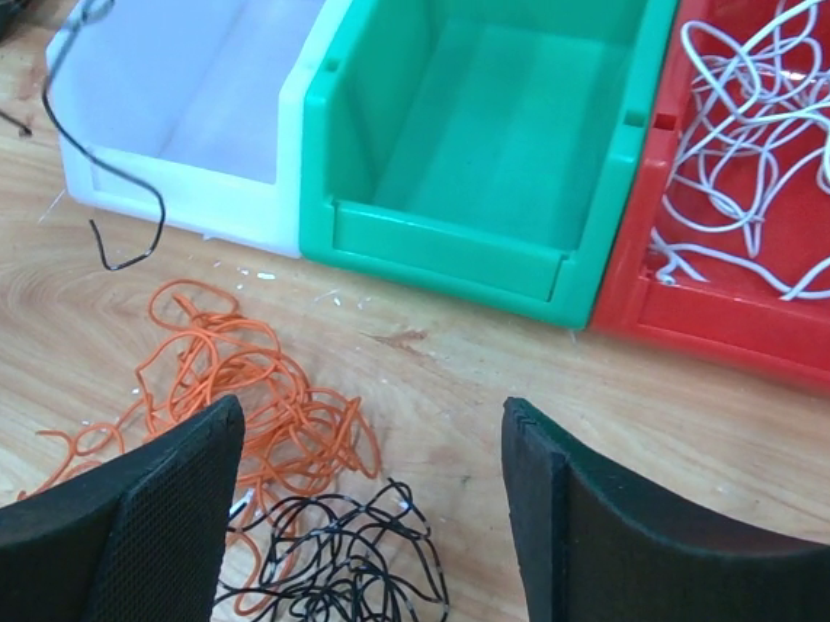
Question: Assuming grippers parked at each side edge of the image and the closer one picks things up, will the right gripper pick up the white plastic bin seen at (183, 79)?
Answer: no

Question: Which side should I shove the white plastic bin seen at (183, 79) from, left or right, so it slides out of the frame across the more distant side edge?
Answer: left

